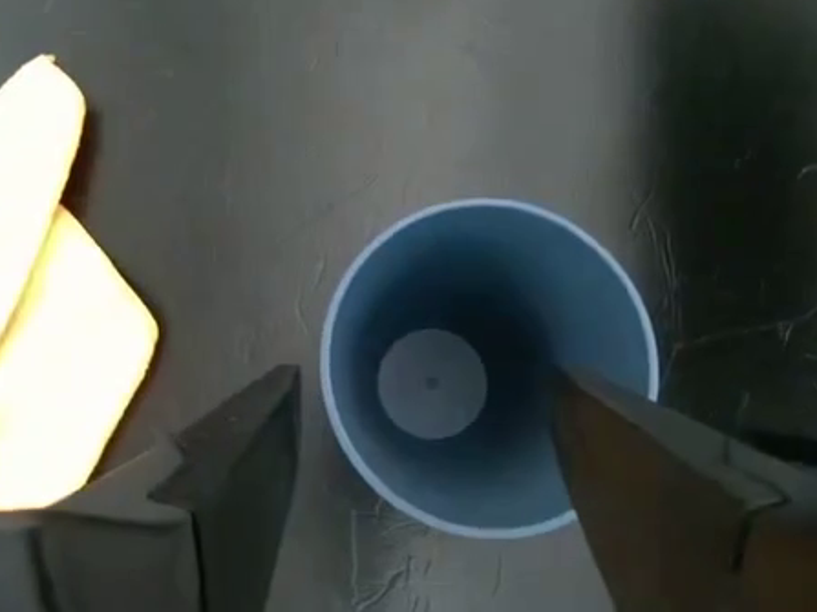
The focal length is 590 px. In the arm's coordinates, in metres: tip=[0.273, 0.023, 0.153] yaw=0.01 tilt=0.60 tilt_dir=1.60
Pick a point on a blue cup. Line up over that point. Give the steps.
Blue cup: pixel (483, 298)
Where the gripper would land: (396, 411)
Error right in the picture ≈ 0.031 m
Error up in the picture ≈ 0.041 m
Picture right, in the arm's axes = (cos(yaw), sin(yaw)) = (cos(0.01), sin(0.01)) = (1.000, 0.010)
Picture up, in the arm's axes = (-sin(yaw), cos(yaw)) = (-0.010, 1.000)
Move = error right · picture right + error up · picture up = 0.031 · (1.000, 0.010) + 0.041 · (-0.010, 1.000) = (0.031, 0.041) m
Goal = tip + move = (0.273, 0.023) + (0.031, 0.041) = (0.304, 0.064) m
Length of the move = √(0.031² + 0.041²) = 0.051 m
Lined up to begin with (within 0.02 m)? 0.051 ≥ 0.02, so no
